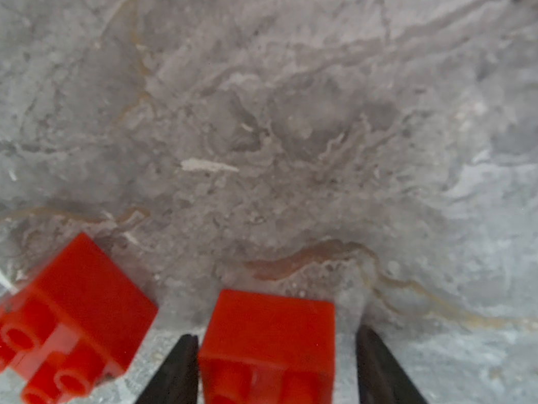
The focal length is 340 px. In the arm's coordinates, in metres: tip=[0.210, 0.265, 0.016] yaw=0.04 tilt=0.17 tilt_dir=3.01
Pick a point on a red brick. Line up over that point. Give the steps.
Red brick: pixel (266, 366)
Where the gripper would land: (284, 353)
Error right in the image ≈ -0.001 m
Error up in the image ≈ 0.013 m (measured parallel to the ground, though from here the point appears below the landing spot)
Image right, in the arm's axes = (cos(yaw), sin(yaw)) = (cos(0.04), sin(0.04)) = (0.999, 0.040)
Image up, in the arm's axes = (-sin(yaw), cos(yaw)) = (-0.040, 0.999)
Move = error right * image right + error up * image up = -0.001 * (0.999, 0.040) + 0.013 * (-0.040, 0.999) = (-0.002, 0.013) m
Target = tip + move = (0.210, 0.265) + (-0.002, 0.013) = (0.208, 0.278) m
Length of the move = sqrt((-0.002)^2 + 0.013^2) = 0.013 m
Lined up before the move (within 0.02 m)? 0.013 < 0.02, so yes
